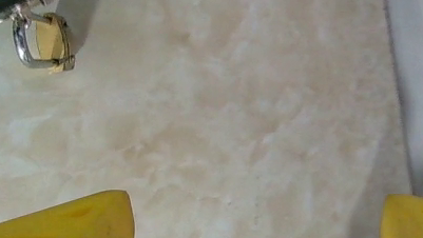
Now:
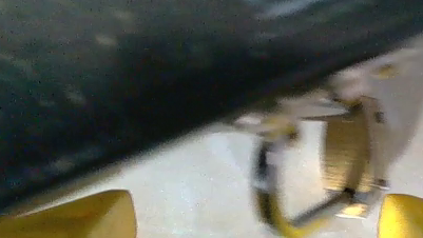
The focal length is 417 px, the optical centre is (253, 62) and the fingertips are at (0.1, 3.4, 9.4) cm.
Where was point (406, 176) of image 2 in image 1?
[86, 55]
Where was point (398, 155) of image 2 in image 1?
[80, 45]
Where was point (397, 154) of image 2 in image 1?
[80, 45]
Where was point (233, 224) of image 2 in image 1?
out of view
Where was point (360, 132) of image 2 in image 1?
[55, 31]
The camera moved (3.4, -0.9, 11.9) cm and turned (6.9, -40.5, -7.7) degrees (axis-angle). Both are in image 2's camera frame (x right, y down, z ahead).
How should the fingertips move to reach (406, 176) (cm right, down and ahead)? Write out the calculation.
Match in image 1: (86, 55)
Lens distortion: small
Corrected for the turn = (86, 55) rotated by (-6.9, 40.5, 7.7) degrees = (392, 105)
Disparity in y = 105 − 176 = -71 px
Pixels from centre = 105 − 62 = 43 px
Depth = (focal length × move down − pixels from centre × move ahead) ÷ disparity = (417 × (-0.9) − 43 × 11.9) ÷ (-71) = (-375.3 − 511.7) ÷ (-71) = -887 ÷ (-71) = 12.5 cm
Right of the camera = (x − centre x) × depth ÷ focal length = (406 − 253) × 12.5 ÷ 417 = 4.6 cm
Down from the camera = (y − centre y) × depth ÷ focal length = (176 − 62) × 12.5 ÷ 417 = 3.4 cm
From the fingertips = (right, down, depth) − fingertips = (4.6, 3.4, 12.5) − (0.1, 3.4, 9.4) = (4.5, 0.0, 3.1) cm
Between the fingers? no
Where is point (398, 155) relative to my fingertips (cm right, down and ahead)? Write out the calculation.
Match in image 1: (80, 45)
Lens distortion: small
Corrected for the turn = (80, 45) rotated by (-6.9, 40.5, 7.7) degrees = (388, 95)
Disparity in y = 95 − 155 = -60 px
Pixels from centre = 95 − 62 = 33 px
Depth = (focal length × move down − pixels from centre × move ahead) ÷ disparity = (417 × (-0.9) − 33 × 11.9) ÷ (-60) = (-375.3 − 392.7) ÷ (-60) = -768 ÷ (-60) = 12.8 cm
Right of the camera = (x − centre x) × depth ÷ focal length = (398 − 253) × 12.8 ÷ 417 = 4.5 cm
Down from the camera = (y − centre y) × depth ÷ focal length = (155 − 62) × 12.8 ÷ 417 = 2.9 cm
From the fingertips = (right, down, depth) − fingertips = (4.5, 2.9, 12.8) − (0.1, 3.4, 9.4) = (4.4, -0.5, 3.4) cm
Between the fingers? no
